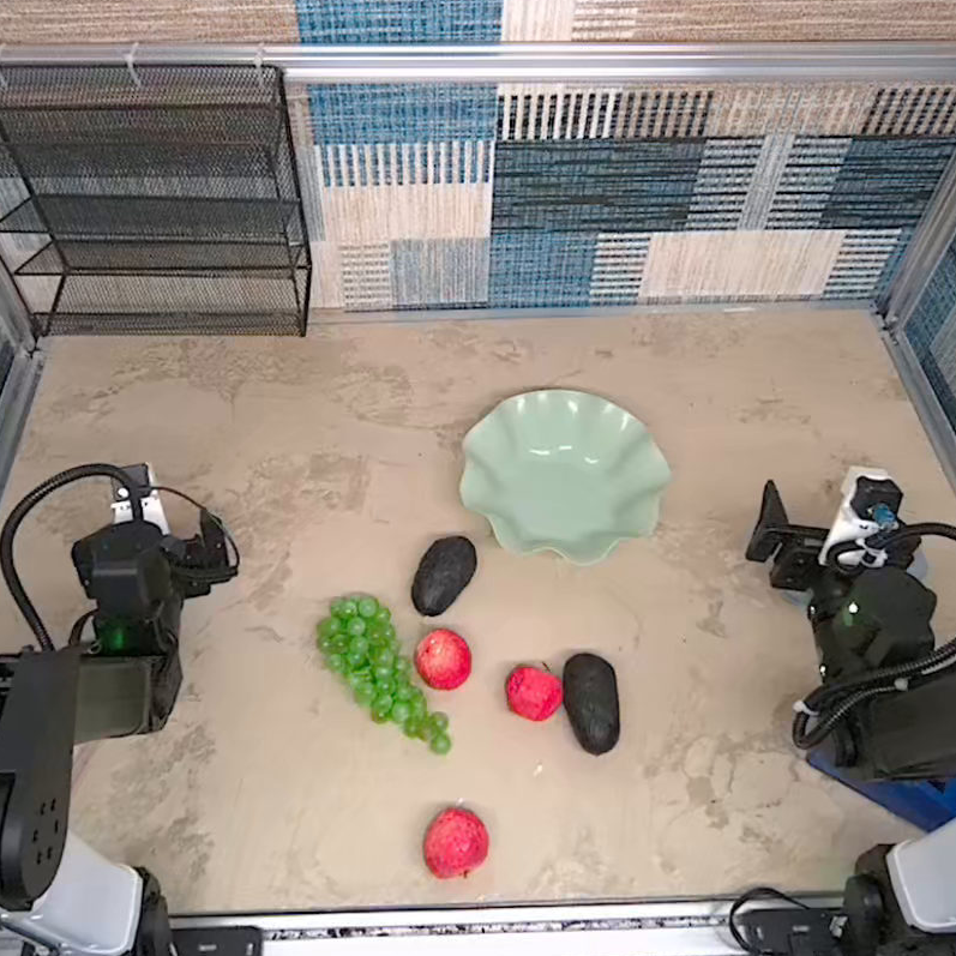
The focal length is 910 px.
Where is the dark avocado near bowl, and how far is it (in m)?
(445, 569), 0.933 m
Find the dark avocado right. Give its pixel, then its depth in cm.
(591, 702), 85.8 cm
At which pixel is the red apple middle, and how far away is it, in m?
(443, 657), 0.877 m
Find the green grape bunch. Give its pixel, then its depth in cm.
(356, 636), 88.8 cm
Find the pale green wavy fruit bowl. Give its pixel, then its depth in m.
(560, 475), 1.037 m
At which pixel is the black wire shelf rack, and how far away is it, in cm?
(127, 200), 112.8 cm
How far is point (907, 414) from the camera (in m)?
1.131
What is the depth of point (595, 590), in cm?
96.8
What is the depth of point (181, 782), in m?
0.855
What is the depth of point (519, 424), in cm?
106.7
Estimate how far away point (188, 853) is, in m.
0.815
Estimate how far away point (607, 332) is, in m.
1.218
